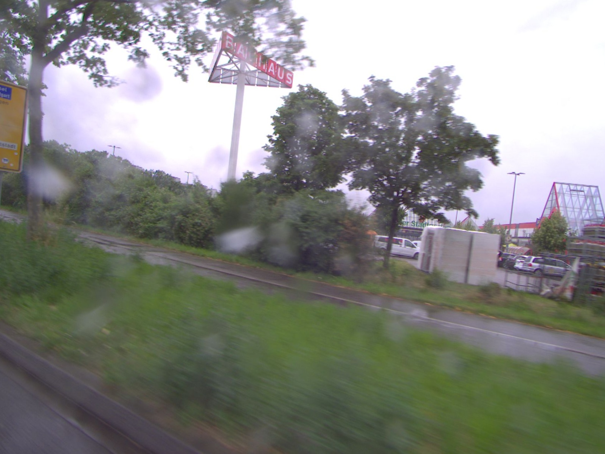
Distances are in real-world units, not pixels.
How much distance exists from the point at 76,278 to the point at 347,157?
1119cm

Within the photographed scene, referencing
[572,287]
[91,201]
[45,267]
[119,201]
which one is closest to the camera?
[45,267]

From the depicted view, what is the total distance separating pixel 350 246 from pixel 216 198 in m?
7.54

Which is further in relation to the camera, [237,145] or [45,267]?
[237,145]

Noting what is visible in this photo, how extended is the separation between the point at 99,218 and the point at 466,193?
1852 centimetres

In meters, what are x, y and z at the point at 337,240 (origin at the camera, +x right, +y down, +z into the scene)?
(1.16, 0.43, 12.36)

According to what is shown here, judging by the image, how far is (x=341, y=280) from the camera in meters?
10.9

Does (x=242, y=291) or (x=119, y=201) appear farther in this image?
(x=119, y=201)

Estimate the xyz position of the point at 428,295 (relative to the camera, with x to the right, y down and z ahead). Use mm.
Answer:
(3371, 1764, 9785)

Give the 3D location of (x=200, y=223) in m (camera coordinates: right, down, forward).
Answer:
(-4.29, -0.16, 16.03)

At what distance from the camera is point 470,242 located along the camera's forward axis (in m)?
17.5

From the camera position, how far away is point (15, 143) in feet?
48.0

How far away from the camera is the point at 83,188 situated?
2229 cm

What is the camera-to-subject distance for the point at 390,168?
15447mm

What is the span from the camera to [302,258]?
12635 millimetres

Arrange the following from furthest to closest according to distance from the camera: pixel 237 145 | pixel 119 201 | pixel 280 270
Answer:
pixel 237 145 → pixel 119 201 → pixel 280 270

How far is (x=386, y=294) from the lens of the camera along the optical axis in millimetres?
9857

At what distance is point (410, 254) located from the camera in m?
35.9

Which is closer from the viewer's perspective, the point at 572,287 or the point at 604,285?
the point at 572,287

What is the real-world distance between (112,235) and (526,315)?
57.4ft

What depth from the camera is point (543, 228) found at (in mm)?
38145

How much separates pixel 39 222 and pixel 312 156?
52.0 feet

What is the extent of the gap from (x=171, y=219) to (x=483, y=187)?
14304 millimetres
